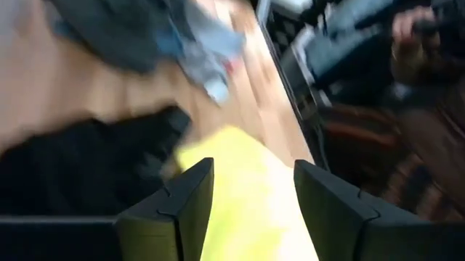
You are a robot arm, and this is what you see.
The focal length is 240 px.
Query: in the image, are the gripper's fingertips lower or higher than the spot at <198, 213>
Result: higher
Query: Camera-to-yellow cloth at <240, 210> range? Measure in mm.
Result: 257 mm
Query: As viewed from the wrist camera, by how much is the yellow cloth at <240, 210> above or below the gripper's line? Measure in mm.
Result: down: 112 mm
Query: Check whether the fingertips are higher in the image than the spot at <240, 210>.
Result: yes
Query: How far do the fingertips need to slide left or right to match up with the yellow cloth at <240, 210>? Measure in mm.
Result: left: 4 mm
